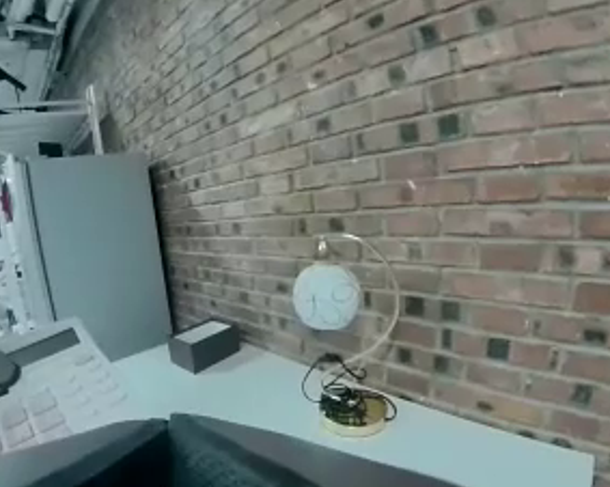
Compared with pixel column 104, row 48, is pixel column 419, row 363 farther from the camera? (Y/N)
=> N
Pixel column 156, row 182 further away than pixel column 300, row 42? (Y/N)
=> Y
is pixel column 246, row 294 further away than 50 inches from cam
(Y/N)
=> N
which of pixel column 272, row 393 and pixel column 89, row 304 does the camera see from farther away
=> pixel column 89, row 304
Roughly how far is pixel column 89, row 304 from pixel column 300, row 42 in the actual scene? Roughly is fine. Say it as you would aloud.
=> forty-four inches
